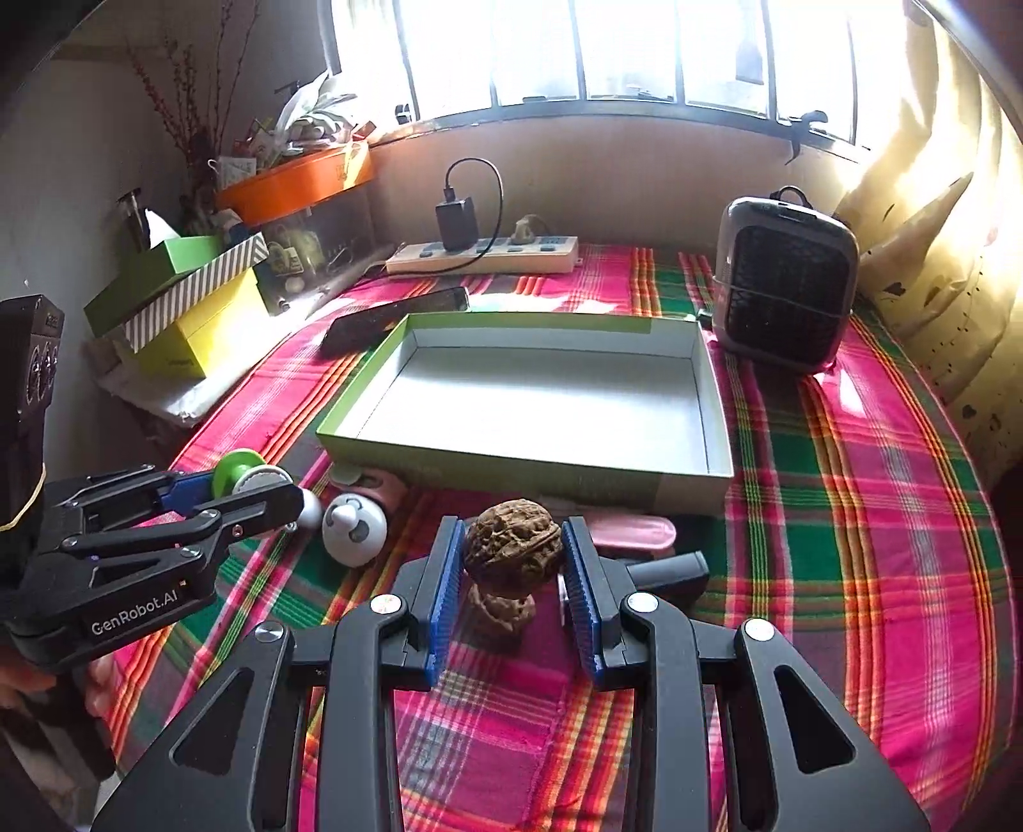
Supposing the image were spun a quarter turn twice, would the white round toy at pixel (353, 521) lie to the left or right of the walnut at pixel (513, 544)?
right
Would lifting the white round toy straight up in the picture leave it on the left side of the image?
yes
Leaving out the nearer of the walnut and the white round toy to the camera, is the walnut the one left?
no
